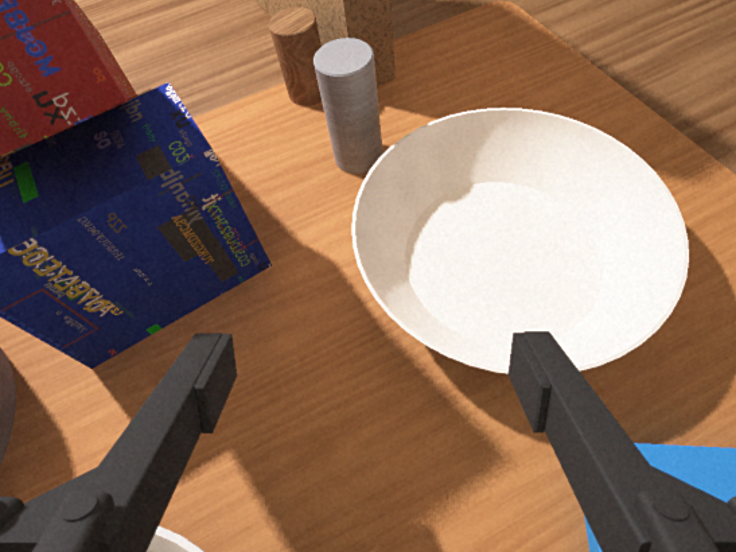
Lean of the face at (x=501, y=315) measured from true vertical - 90 deg
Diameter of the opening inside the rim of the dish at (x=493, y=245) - 12 centimetres
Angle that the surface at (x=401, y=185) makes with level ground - 53 deg
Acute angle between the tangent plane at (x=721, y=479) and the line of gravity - 90 deg
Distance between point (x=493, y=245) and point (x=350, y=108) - 8 centimetres
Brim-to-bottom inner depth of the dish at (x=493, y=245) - 3 centimetres
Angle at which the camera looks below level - 60 deg
